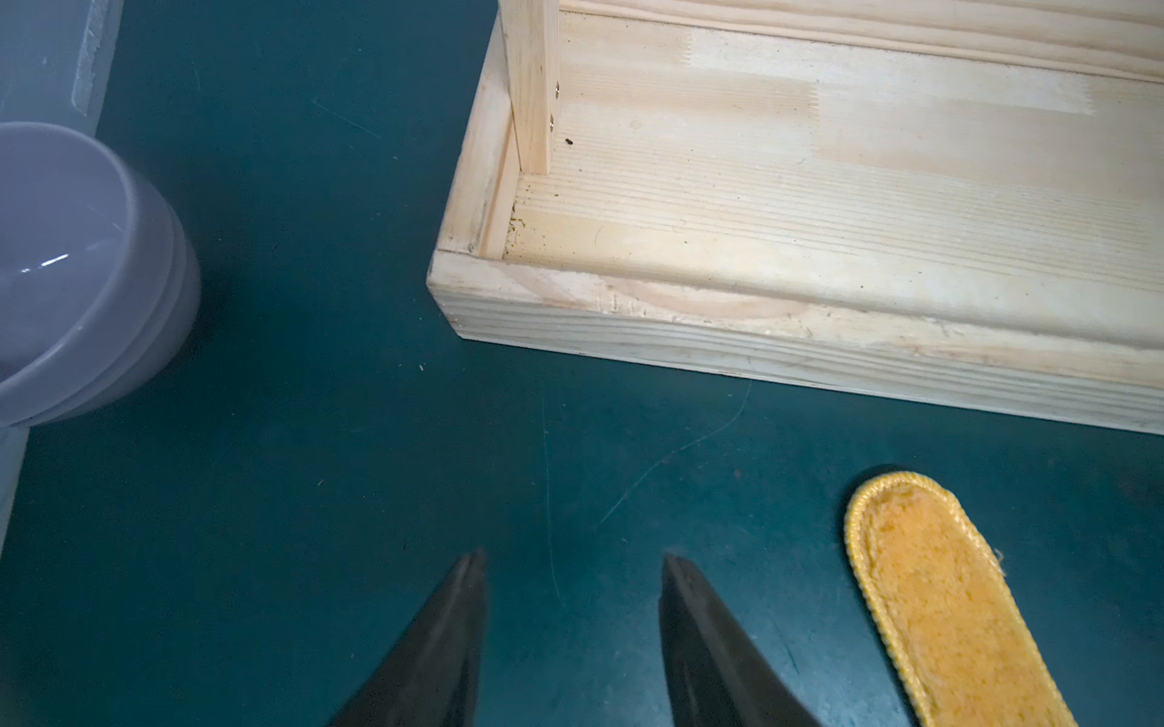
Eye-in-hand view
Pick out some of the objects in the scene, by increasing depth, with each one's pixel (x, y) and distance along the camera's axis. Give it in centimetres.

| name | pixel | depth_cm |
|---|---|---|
| yellow fabric insole | [942, 606] | 16.9 |
| wooden tray | [887, 205] | 22.9 |

